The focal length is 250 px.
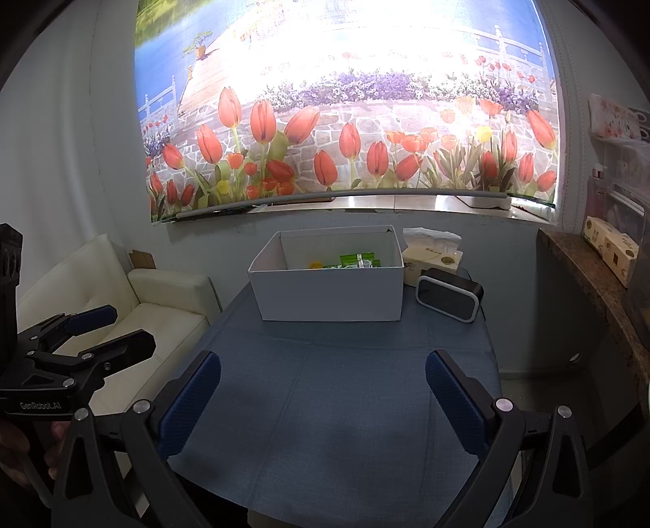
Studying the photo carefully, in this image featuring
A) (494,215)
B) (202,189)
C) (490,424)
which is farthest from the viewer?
(202,189)

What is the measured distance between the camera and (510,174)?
51.7 centimetres

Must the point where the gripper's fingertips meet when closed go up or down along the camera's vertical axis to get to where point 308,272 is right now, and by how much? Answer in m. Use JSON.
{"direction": "up", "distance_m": 0.050}

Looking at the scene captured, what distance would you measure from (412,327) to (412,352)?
0.063 metres

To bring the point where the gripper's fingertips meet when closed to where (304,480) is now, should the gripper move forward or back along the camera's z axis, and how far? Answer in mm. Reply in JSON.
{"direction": "forward", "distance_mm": 107}

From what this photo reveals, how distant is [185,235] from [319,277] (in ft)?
2.564

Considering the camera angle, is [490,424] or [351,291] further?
[351,291]

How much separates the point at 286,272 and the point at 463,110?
60.1 cm

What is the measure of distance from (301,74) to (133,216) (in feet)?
3.509

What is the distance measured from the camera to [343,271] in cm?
42.1

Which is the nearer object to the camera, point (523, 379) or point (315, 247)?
point (315, 247)

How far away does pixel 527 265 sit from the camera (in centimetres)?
58.7

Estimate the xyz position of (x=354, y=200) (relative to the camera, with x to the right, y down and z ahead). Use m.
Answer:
(0.105, -0.252, 0.757)

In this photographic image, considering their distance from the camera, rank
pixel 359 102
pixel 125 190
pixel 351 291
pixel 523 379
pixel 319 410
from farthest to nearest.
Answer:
pixel 125 190
pixel 523 379
pixel 359 102
pixel 351 291
pixel 319 410

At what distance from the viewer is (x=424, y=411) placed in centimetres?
29.6

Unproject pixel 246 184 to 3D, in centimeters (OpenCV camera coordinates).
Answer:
(-22.6, -29.2, 70.0)

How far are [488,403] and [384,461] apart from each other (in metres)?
0.260

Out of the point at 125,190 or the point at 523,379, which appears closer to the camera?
the point at 523,379

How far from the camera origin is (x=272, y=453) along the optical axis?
0.271 m

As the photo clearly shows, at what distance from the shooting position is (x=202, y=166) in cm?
69.1

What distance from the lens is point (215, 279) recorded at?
39.70 inches

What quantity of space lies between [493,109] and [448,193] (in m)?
0.293

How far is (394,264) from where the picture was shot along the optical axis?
0.532 metres

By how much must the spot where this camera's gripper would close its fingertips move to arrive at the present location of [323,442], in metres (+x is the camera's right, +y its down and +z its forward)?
(0.003, 0.177, 0.152)

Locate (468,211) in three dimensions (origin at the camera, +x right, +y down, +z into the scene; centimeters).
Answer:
(42.0, -19.6, 60.2)

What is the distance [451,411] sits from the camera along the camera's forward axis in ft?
0.258

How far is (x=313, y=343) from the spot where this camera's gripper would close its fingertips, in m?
0.325
